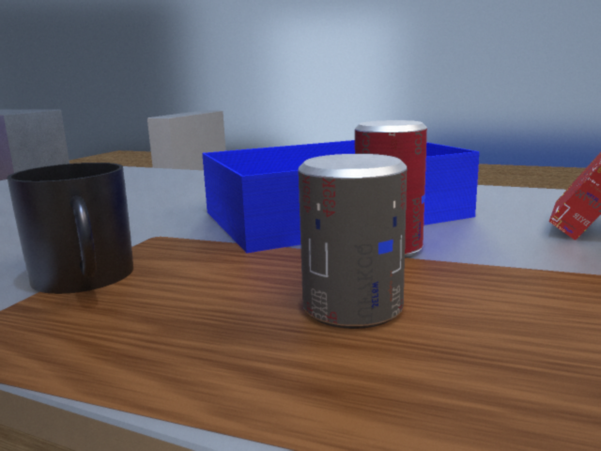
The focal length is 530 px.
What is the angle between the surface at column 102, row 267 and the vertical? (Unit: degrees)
2
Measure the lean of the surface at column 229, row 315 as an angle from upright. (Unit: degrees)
90
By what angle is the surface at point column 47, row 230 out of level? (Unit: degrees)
89
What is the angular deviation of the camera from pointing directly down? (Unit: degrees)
74
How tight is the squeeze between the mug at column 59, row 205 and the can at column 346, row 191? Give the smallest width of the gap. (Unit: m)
0.156
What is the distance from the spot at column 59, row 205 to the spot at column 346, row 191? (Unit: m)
0.234
